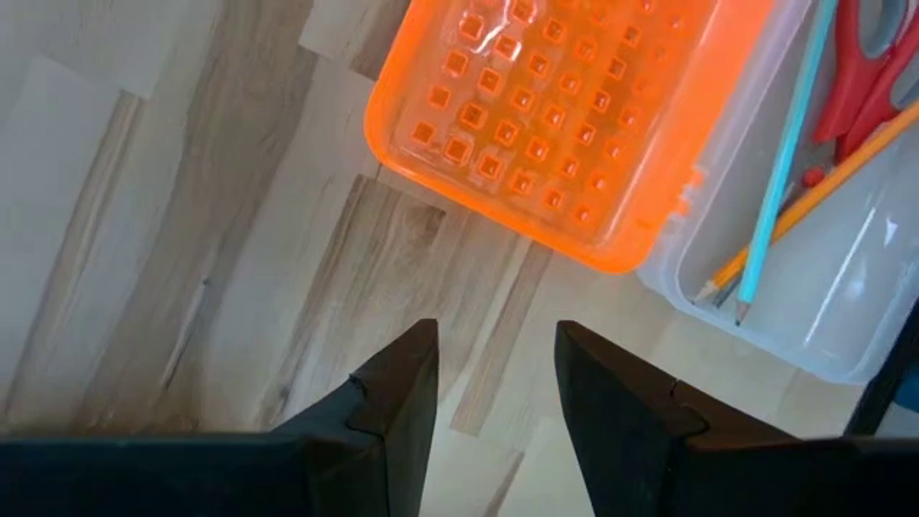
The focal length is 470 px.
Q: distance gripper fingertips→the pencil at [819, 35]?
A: 23.4 cm
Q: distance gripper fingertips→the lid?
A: 14.5 cm
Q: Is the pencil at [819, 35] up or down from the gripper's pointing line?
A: up
